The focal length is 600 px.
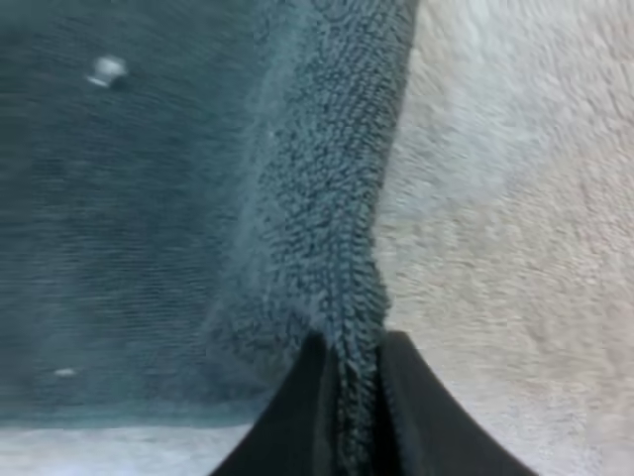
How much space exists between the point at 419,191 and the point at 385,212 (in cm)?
1.3

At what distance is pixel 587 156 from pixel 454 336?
0.072 meters

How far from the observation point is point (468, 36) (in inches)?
7.77

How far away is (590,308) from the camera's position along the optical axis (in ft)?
0.636

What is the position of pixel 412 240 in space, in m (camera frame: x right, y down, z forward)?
(0.029, -0.002, 0.199)

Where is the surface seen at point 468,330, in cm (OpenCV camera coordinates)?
(4.7, 2.7, 19.8)

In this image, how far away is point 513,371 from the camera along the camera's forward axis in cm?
19.6

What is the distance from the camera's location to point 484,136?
0.197m

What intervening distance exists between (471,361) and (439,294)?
2.4cm

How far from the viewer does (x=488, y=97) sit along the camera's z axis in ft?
0.646

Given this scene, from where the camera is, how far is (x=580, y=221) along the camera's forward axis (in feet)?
0.637

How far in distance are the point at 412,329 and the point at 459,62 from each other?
8.9 centimetres

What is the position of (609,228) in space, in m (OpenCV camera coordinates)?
(0.091, -0.006, 0.193)

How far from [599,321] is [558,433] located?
3.8 centimetres

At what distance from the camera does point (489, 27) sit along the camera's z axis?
197 mm

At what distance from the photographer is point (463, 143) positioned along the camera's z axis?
198mm

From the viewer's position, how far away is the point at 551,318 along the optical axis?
195 millimetres

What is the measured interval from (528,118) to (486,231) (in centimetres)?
3.9
